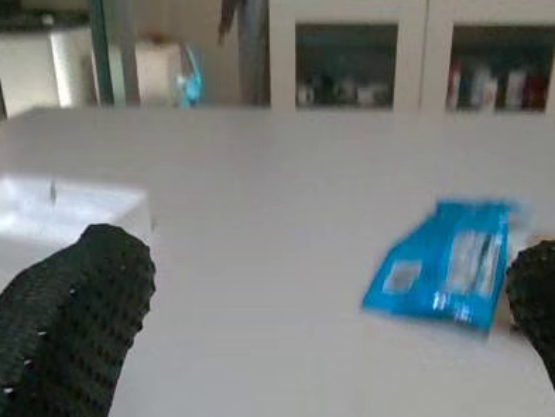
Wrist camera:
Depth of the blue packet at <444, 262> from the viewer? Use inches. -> 15.1
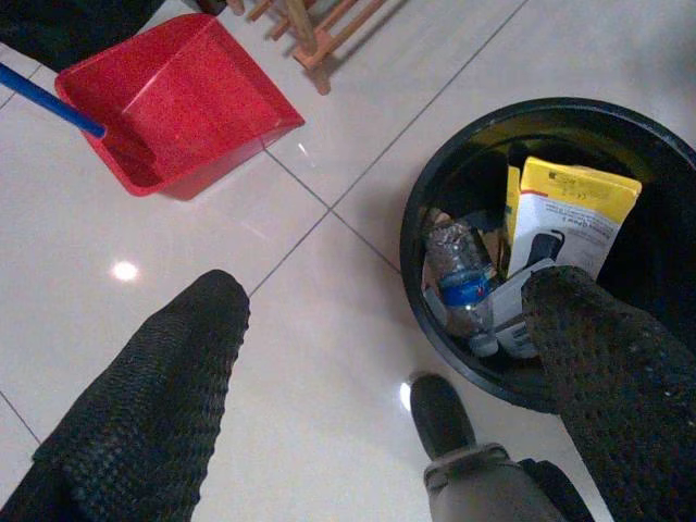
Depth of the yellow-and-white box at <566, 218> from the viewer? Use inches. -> 18.0
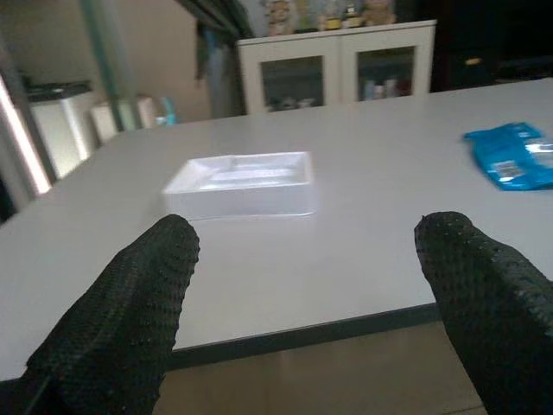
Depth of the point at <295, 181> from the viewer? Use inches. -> 15.9
